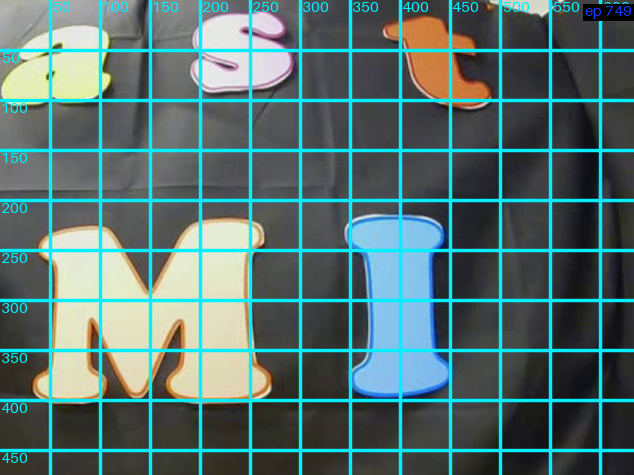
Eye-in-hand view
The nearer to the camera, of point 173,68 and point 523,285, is point 523,285.
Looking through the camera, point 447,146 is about 83.9 cm away.
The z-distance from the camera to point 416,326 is 72.0 cm.
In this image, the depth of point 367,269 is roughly 74.5 cm.
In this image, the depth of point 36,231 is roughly 69.1 cm.
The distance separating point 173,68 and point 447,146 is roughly 53.9 cm.
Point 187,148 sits 80.0 cm from the camera.
